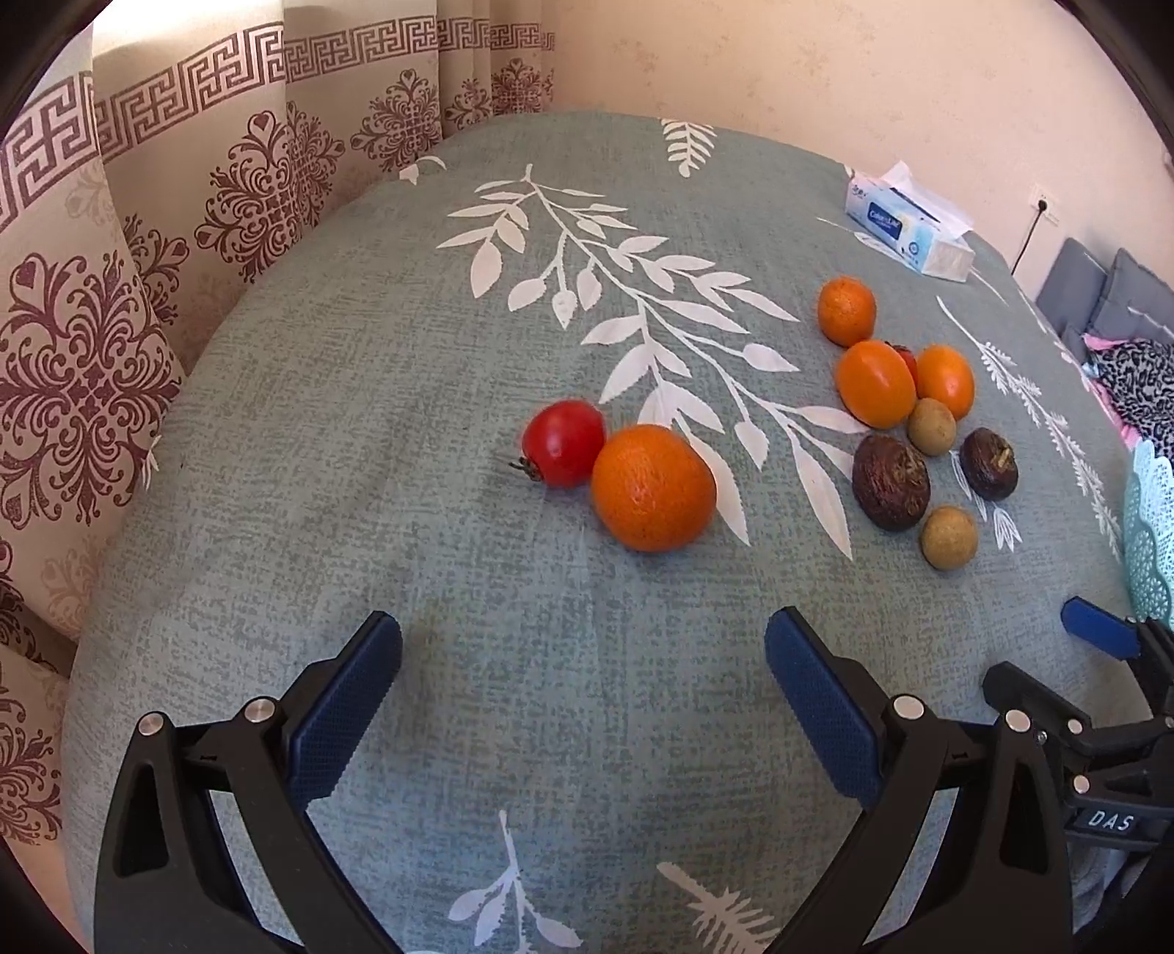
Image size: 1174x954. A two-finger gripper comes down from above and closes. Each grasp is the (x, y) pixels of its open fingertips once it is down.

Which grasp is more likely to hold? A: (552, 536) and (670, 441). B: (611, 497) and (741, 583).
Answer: A

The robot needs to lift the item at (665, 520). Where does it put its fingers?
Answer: [[558, 445], [742, 574]]

